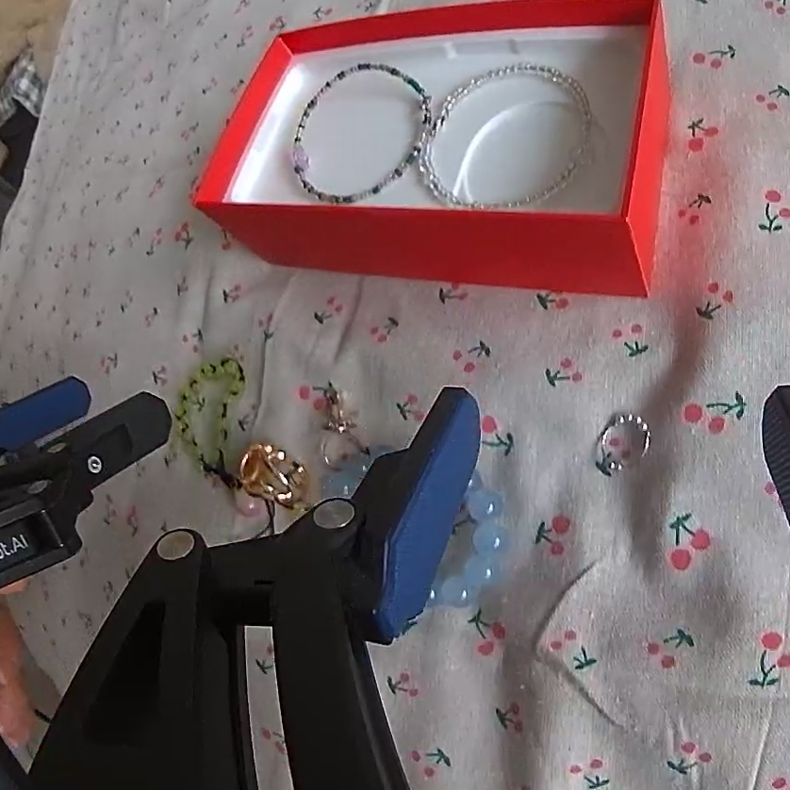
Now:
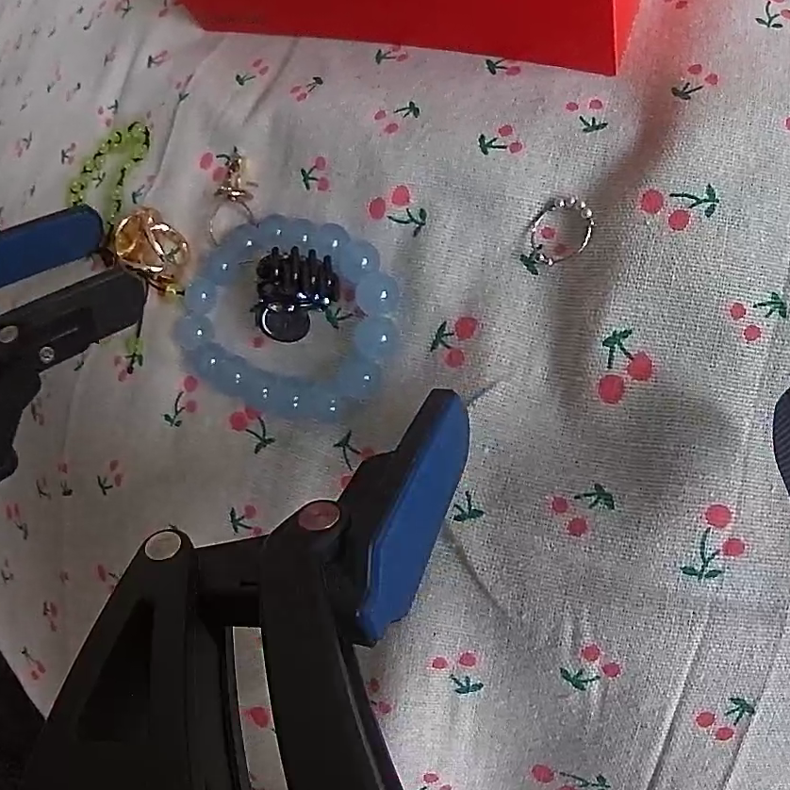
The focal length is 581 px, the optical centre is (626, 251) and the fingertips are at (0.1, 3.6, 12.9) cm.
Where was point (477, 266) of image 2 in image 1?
[562, 475]
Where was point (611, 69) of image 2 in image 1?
[643, 292]
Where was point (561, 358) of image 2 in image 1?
[640, 541]
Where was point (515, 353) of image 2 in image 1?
[603, 540]
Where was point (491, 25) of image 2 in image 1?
[538, 274]
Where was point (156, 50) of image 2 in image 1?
[229, 284]
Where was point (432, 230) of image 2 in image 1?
[520, 450]
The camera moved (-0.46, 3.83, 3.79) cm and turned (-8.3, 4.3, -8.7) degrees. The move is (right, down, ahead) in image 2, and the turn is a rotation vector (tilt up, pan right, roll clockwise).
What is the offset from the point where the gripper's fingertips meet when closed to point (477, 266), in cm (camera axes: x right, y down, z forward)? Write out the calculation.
In image 1: (562, 475)
Lens distortion: too large to triangulate
Estimated depth ~ 14.5 cm
Right of the camera = (x - centre x) * depth / focal length = (477 - 626) * 14.5 / 581 = -3.7 cm
Down from the camera = (y - centre y) * depth / focal length = (266 - 251) * 14.5 / 581 = 0.4 cm
Offset = (right, down, depth) - fingertips = (-3.7, 0.4, 14.5) - (0.1, 3.6, 12.9) = (-3.8, -3.2, 1.6) cm
Would closing now pinch that exact spot? no
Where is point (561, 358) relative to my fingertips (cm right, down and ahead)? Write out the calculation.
In image 1: (640, 541)
Lens distortion: too large to triangulate
Estimated depth ~ 13.6 cm
Right of the camera = (x - centre x) * depth / focal length = (561 - 626) * 13.6 / 581 = -1.5 cm
Down from the camera = (y - centre y) * depth / focal length = (358 - 251) * 13.6 / 581 = 2.5 cm
Offset = (right, down, depth) - fingertips = (-1.5, 2.5, 13.6) - (0.1, 3.6, 12.9) = (-1.6, -1.1, 0.7) cm
Would closing now pinch that exact spot? maybe
